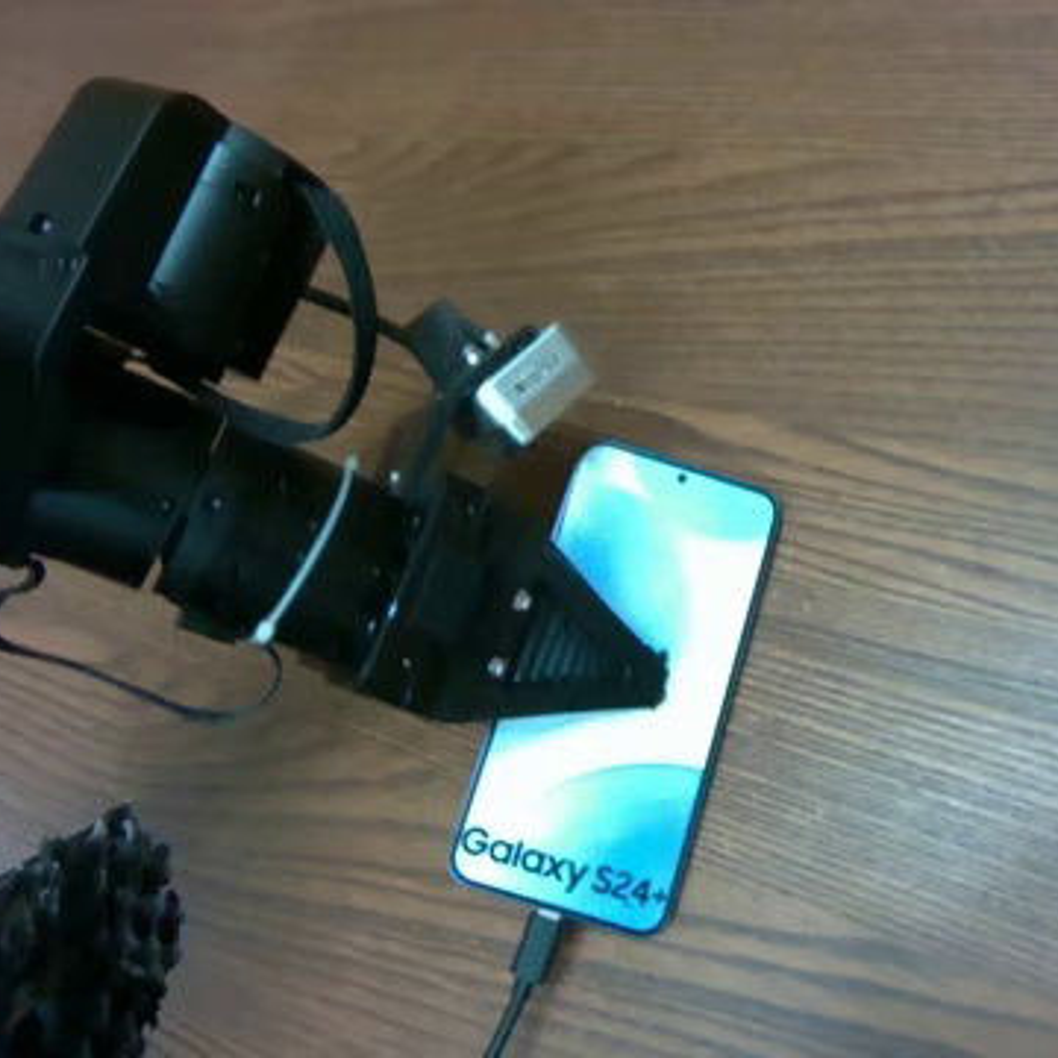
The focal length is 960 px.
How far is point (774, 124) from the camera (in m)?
0.410
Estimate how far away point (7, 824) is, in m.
0.435
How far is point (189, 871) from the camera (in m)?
0.392
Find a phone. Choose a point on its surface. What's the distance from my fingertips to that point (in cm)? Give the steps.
Where the fingertips would meet: at (648, 875), depth: about 9.5 cm
Phone: at (577, 833), depth: about 32.9 cm
Ahead = object depth - fingertip depth = 32.9 - 9.5 = 23.4 cm
Right of the fingertips: about -2.5 cm
Down from the fingertips: about 7.1 cm
Straight-line distance = sqrt(ahead^2 + right^2 + down^2) = sqrt(23.4^2 + (-2.5)^2 + 7.1^2) = 24.6 cm
